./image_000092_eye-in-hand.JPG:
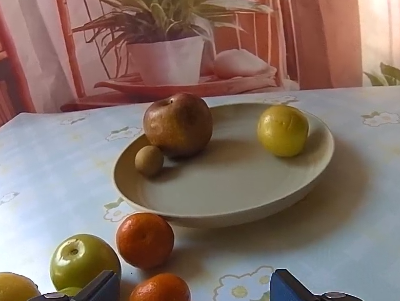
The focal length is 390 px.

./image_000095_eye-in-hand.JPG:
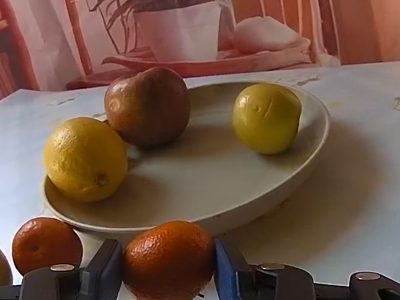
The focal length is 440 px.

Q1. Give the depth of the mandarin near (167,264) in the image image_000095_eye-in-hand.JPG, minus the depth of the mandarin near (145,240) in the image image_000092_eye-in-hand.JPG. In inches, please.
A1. -4.9 inches.

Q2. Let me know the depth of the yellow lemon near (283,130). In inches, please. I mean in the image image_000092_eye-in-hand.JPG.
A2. 12.6 inches.

